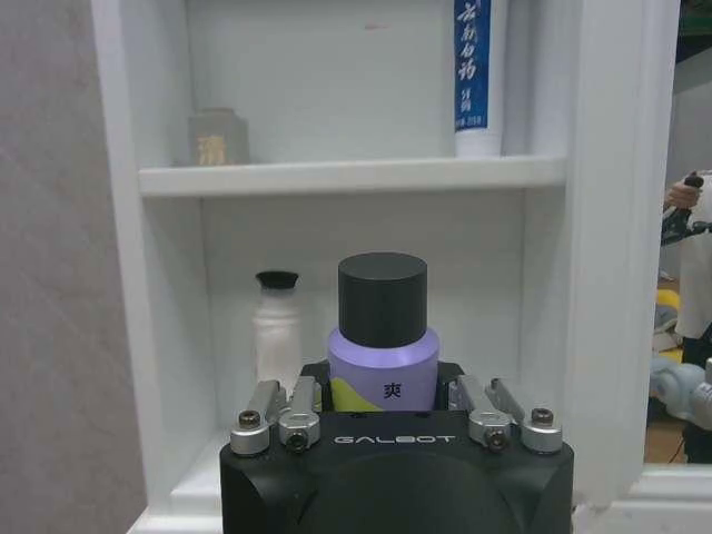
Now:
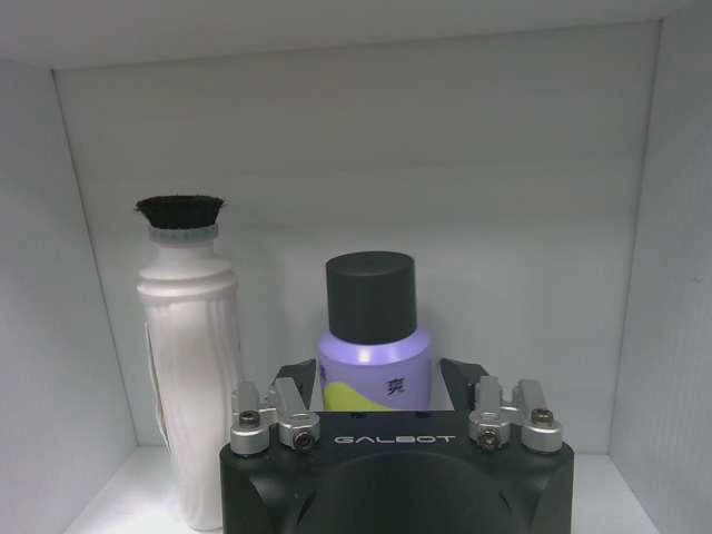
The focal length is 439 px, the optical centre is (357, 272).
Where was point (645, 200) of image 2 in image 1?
[526, 281]
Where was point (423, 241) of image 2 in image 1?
hidden
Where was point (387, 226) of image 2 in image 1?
hidden
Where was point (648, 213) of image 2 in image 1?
[527, 288]
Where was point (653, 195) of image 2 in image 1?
[528, 278]
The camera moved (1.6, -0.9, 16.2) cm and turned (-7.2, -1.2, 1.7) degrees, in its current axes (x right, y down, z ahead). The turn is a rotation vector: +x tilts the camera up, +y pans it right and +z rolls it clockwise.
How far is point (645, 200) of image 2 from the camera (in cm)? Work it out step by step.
Same point in image 1: (526, 281)
Lens distortion: small
With the camera's turn undone = (526, 281) rotated by (7.2, 1.2, -1.7) degrees = (537, 220)
Shift in x = 537 - 645 = -108 px
Pixels from centre = 537 - 357 = 180 px
Depth = (focal length · move right - pixels from centre · move ahead) / shift = (439 · 1.6 - 180 · 16.2) / (-108) = (702.4 - 2916) / (-108) = -2213.6 / (-108) = 20.5 cm
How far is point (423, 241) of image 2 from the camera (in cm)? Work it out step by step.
Same point in image 1: hidden, so can't triangulate
Estimated depth ≈ 22.1 cm
